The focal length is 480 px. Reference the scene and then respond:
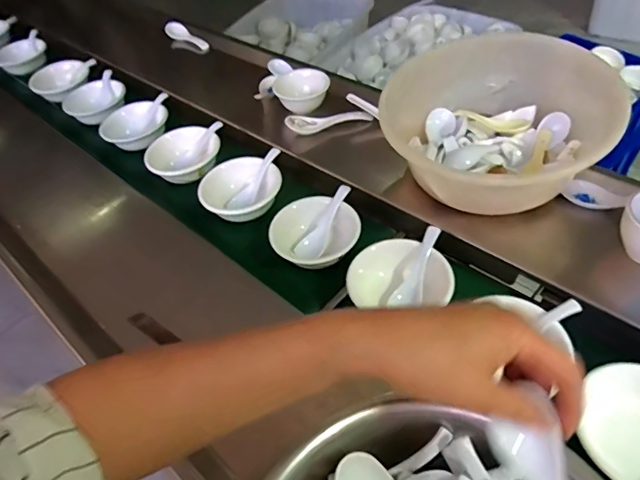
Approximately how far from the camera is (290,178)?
0.672 m

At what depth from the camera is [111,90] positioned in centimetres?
92.8

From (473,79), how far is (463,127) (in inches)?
2.65

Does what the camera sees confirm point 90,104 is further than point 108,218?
No

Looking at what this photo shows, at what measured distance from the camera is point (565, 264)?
0.599 metres

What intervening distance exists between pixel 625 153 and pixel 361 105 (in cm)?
130.8

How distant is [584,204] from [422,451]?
381 millimetres

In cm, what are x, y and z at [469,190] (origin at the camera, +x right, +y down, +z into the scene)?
(16.8, -5.6, 53.6)

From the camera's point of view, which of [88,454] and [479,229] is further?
[479,229]

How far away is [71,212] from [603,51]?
1.739 meters

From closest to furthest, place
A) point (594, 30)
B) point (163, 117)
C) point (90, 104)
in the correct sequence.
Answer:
1. point (163, 117)
2. point (90, 104)
3. point (594, 30)

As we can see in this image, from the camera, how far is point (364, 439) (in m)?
0.352

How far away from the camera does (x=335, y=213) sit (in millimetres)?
619

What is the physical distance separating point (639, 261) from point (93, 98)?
37.82 inches

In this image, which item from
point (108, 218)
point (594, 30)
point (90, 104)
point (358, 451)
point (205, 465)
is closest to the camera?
point (358, 451)

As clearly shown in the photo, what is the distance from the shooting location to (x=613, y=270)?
540 millimetres

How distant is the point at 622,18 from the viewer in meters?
2.292

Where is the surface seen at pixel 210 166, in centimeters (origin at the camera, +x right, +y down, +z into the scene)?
(-16.4, -11.1, 71.7)

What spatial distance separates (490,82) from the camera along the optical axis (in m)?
0.653

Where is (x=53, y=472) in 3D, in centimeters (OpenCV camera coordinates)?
(-14.1, 12.3, 25.3)

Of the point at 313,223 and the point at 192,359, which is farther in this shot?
the point at 313,223

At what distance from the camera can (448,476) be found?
0.342 metres

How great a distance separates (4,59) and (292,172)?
1.000 metres
